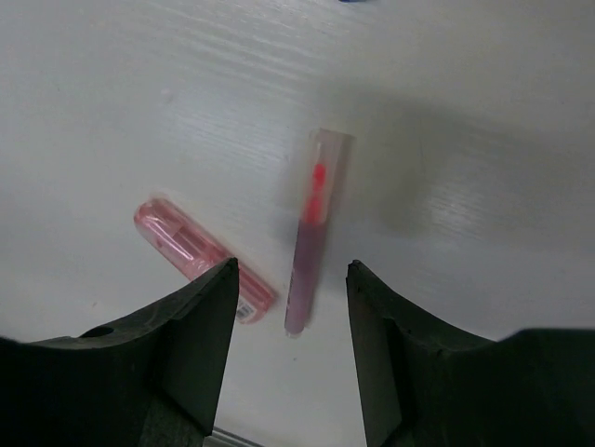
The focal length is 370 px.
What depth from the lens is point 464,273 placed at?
0.530ft

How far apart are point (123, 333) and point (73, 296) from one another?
0.22 meters

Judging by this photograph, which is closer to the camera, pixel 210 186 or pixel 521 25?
pixel 521 25

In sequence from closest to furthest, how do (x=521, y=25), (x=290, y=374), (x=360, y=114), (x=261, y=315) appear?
(x=521, y=25) < (x=360, y=114) < (x=261, y=315) < (x=290, y=374)

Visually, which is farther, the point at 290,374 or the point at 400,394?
the point at 290,374

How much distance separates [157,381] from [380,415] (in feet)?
0.16

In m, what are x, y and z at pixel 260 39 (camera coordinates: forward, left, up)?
(0.129, 0.016, 0.064)

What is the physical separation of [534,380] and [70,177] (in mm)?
217

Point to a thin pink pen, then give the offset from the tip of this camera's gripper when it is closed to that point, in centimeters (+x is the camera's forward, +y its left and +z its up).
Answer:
[310,242], offset (1.8, -0.8, 0.9)

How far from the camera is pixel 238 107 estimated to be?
0.477ft

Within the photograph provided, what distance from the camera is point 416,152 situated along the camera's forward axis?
13.7 centimetres

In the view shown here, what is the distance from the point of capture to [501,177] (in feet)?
0.44

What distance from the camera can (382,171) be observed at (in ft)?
0.47

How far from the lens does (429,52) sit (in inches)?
4.65

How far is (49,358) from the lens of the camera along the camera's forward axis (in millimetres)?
43

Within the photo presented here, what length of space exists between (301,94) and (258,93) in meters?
0.02

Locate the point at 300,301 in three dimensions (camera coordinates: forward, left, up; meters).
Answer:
(0.188, 0.003, -0.041)

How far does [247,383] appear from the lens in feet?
0.85

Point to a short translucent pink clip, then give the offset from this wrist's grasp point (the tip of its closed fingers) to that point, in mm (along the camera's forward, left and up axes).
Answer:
(191, 251), offset (36, 52, 3)
